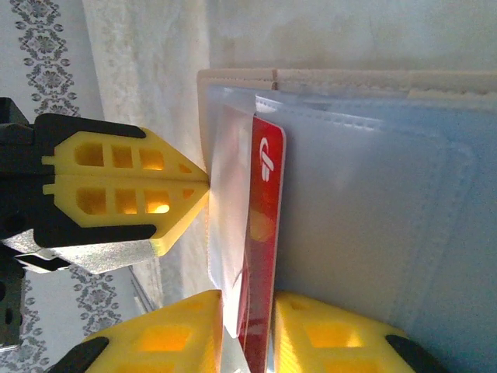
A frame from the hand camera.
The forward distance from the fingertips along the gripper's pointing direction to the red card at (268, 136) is 0.6 inches.
